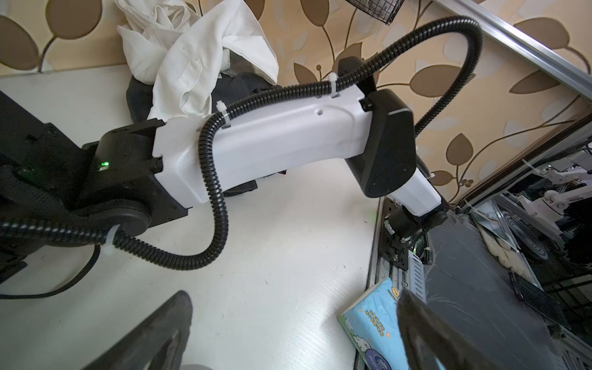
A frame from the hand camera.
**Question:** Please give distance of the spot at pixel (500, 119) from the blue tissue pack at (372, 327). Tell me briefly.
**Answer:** Roughly 64.4 cm.

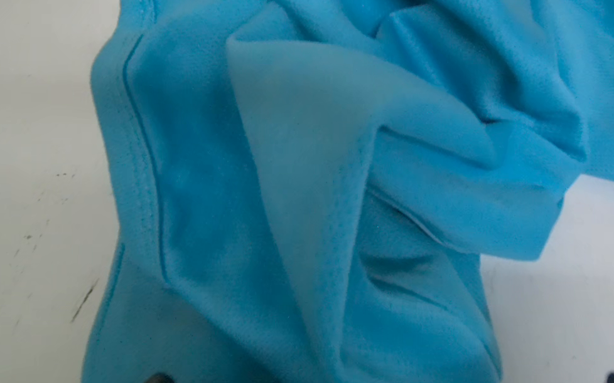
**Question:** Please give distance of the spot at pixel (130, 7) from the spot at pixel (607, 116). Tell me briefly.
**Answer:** Roughly 17.7 cm.

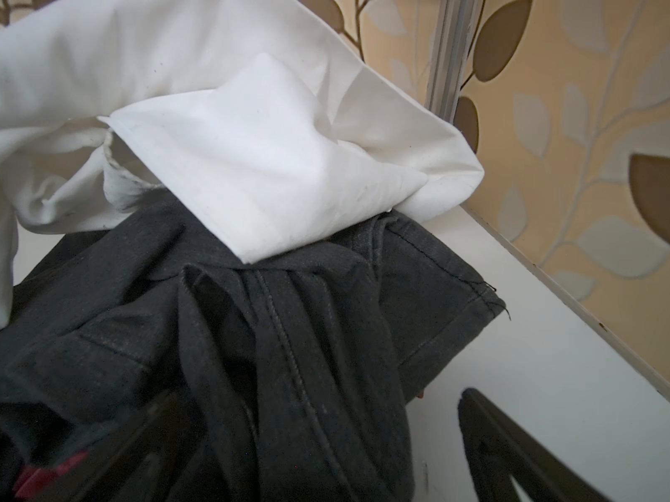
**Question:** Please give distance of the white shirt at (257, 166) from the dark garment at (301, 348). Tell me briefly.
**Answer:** Roughly 8.1 cm.

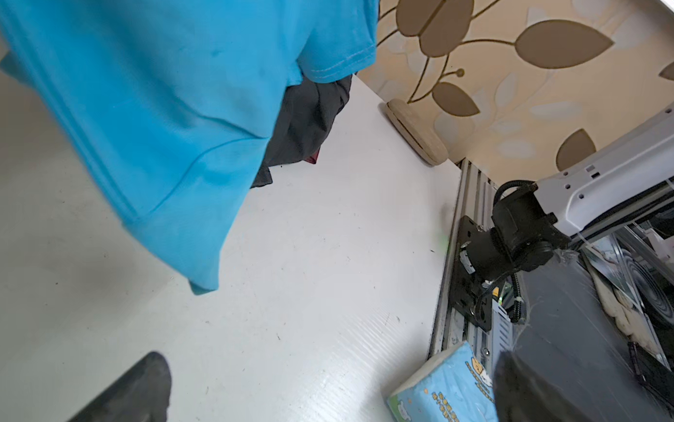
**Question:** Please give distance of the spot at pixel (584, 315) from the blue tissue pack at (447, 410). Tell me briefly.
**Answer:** Roughly 51.1 cm.

